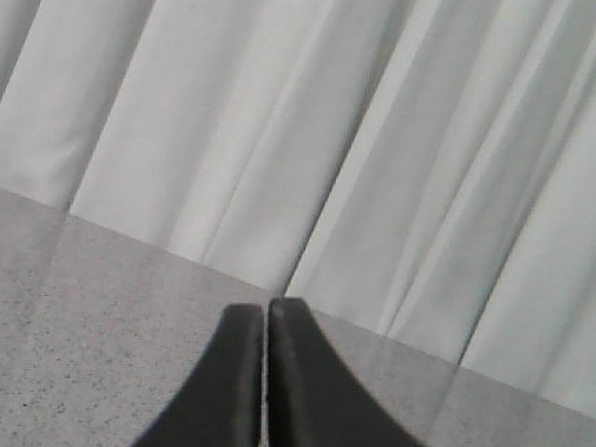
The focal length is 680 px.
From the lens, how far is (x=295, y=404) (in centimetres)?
8.8

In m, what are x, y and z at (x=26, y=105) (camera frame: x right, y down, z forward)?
(-0.310, -0.134, 0.767)

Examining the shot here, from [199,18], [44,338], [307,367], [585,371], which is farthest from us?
[585,371]

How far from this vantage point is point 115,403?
44.2 centimetres

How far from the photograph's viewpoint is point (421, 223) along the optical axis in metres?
0.839

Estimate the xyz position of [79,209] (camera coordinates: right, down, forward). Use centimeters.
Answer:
(-25.6, -1.6, 79.5)

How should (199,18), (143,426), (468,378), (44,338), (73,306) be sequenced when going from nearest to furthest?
(143,426) → (44,338) → (73,306) → (199,18) → (468,378)

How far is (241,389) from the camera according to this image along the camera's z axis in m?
0.089

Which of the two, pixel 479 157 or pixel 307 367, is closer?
pixel 307 367

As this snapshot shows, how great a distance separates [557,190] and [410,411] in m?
0.341

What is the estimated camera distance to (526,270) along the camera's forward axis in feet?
2.748

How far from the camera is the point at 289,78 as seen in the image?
77.1 cm

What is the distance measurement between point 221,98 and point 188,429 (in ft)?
2.438

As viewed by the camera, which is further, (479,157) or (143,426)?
(479,157)

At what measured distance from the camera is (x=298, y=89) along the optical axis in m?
0.770

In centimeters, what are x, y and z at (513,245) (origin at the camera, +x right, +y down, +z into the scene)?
(25.8, 2.6, 85.2)

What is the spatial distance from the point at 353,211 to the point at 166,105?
0.249 m

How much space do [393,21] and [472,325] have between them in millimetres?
377

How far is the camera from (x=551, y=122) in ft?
2.708

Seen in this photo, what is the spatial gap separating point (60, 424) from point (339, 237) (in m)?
0.468

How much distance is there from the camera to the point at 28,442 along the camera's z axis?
37.1cm

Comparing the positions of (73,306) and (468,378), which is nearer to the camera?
(73,306)

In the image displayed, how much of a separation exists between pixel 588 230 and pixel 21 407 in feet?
2.176
